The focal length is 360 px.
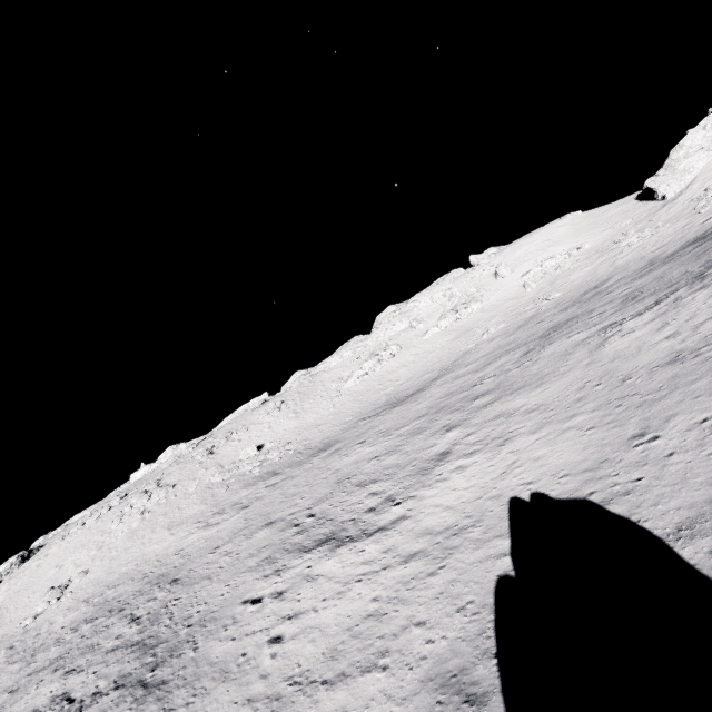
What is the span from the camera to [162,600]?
20.7m

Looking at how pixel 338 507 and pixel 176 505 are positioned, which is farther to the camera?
pixel 176 505

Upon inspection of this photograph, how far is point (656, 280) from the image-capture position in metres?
25.1

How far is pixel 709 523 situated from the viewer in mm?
8250

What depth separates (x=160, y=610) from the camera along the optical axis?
19.6 m

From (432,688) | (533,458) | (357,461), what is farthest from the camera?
(357,461)

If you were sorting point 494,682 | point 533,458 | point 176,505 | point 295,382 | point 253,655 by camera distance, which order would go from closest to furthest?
1. point 494,682
2. point 253,655
3. point 533,458
4. point 176,505
5. point 295,382

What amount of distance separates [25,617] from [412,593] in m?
39.8

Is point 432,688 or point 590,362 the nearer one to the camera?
point 432,688

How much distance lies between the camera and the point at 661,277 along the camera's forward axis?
25219 millimetres

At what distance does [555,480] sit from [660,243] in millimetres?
41389

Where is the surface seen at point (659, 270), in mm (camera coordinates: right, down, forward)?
(23804, -6683, 27953)

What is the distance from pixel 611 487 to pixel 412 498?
8949 millimetres

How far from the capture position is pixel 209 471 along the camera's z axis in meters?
45.3

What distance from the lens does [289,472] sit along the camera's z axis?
34.8 metres

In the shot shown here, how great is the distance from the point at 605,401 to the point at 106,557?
148ft

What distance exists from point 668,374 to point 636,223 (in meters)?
49.8

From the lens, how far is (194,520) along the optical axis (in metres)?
35.2

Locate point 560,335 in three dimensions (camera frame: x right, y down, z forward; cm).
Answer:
(1575, -159, 2747)

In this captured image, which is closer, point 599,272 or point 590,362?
point 590,362

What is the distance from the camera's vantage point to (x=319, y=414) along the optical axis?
168 ft

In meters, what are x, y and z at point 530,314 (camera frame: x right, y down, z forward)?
(22.27, -5.34, 45.53)

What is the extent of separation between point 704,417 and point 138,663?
23911 mm
